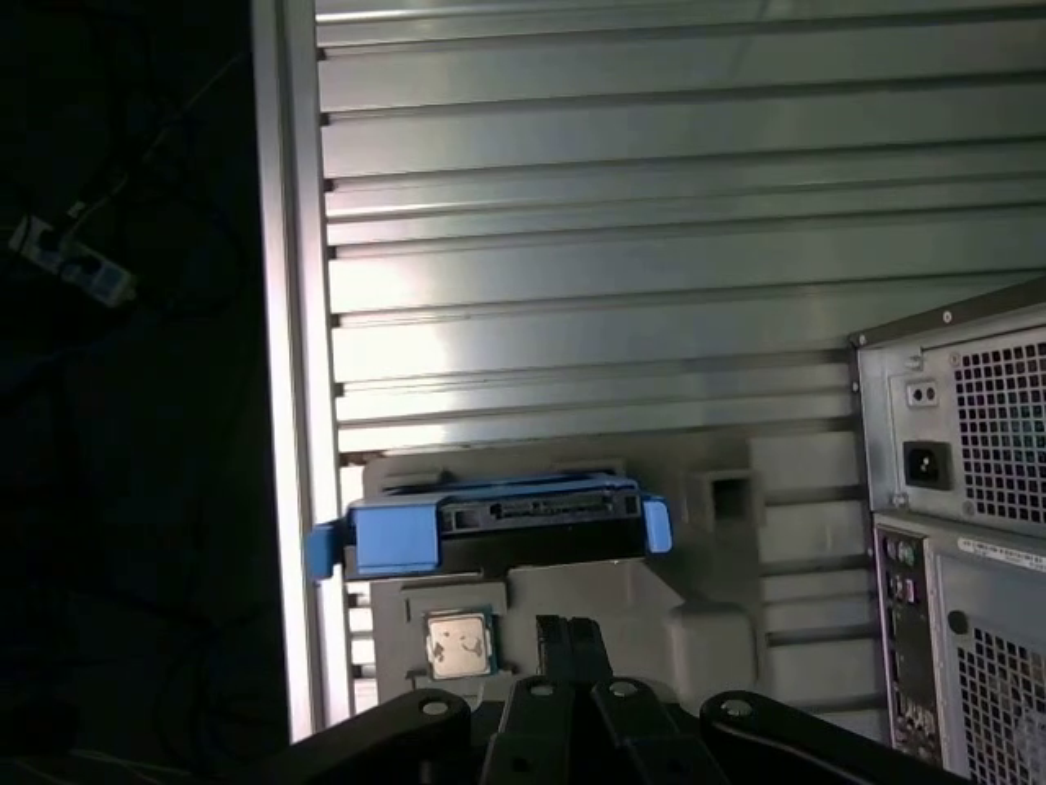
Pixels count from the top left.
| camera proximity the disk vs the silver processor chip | disk |
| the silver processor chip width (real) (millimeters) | 38 |
